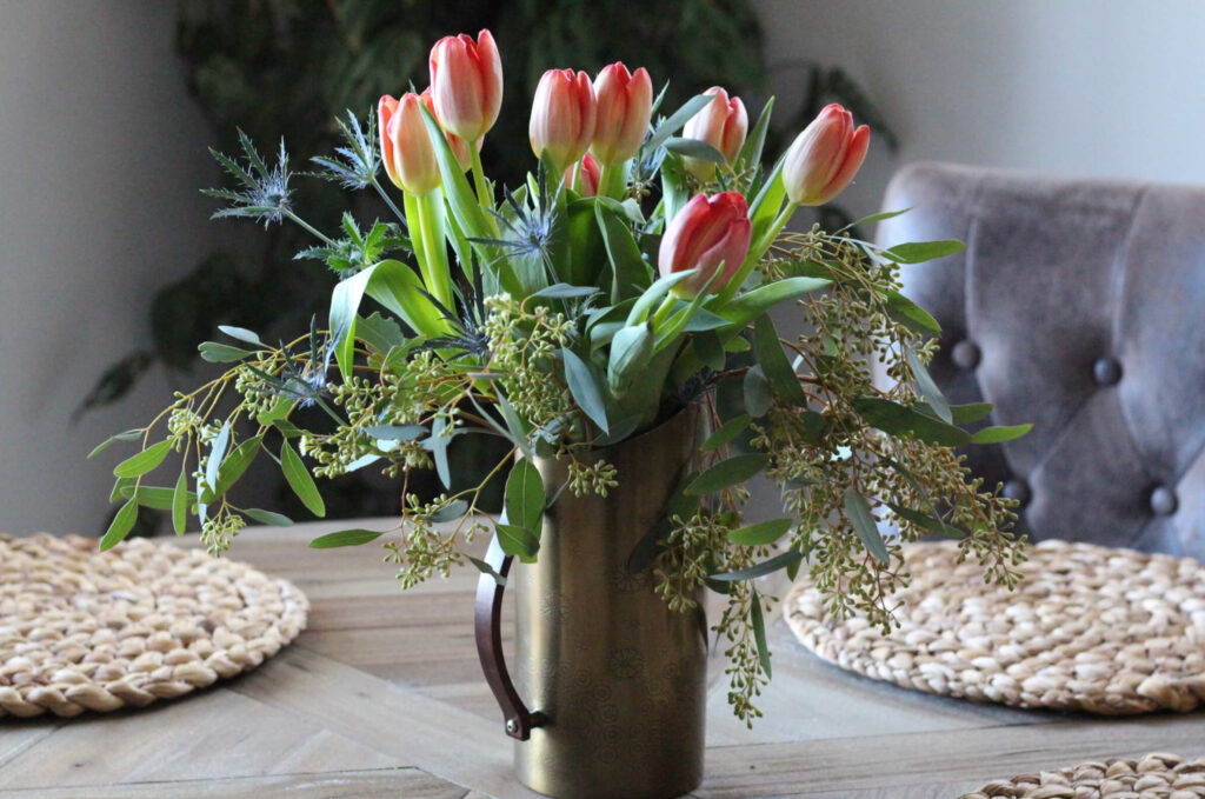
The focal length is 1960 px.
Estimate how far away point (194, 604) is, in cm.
138.3
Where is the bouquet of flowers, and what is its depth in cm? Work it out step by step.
Pixel: (594, 350)
Endpoints: (226, 328), (1020, 430)
Size in the image = √((1020 − 226)² + (430 − 328)²) = 801 px
Physical size ≈ 42.0 cm
Distance = focal length × physical size / size in the image = 1960 × 42.0 / 801 = 102.8 cm
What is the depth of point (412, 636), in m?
1.378
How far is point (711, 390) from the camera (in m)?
1.077
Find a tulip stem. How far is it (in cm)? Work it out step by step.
Pixel: (432, 245)
Endpoints: (421, 195), (450, 312)
Size in the image = √((450 − 421)² + (312 − 195)²) = 121 px
Physical size ≈ 6.5 cm
Distance = focal length × physical size / size in the image = 1960 × 6.5 / 121 = 105.3 cm
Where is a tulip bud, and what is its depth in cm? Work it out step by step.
Pixel: (466, 84)
Endpoints: (464, 34), (468, 140)
Size in the image = √((468 − 464)² + (140 − 34)²) = 106 px
Physical size ≈ 5.4 cm
Distance = focal length × physical size / size in the image = 1960 × 5.4 / 106 = 99.8 cm
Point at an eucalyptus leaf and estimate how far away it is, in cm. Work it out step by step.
Pixel: (909, 421)
Endpoints: (853, 404), (969, 443)
Size in the image = √((969 − 853)² + (443 − 404)²) = 122 px
Physical size ≈ 6.3 cm
Distance = focal length × physical size / size in the image = 1960 × 6.3 / 122 = 101.2 cm
